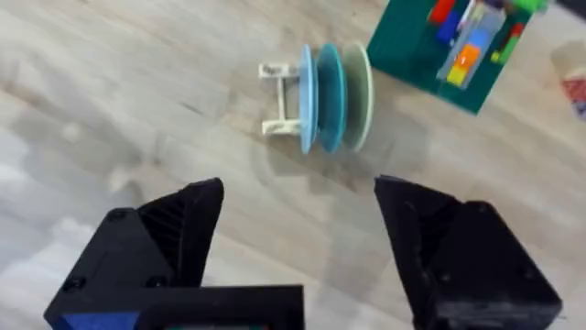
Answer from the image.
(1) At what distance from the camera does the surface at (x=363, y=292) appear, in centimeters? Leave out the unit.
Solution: 46.7
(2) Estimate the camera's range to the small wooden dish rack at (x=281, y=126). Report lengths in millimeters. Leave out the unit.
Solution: 409
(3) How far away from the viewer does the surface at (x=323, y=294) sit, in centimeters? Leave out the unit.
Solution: 46.8
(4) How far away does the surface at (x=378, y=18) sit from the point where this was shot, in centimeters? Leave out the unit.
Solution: 39.7
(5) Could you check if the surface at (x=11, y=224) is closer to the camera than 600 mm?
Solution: yes
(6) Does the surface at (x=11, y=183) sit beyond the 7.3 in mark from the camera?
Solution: yes
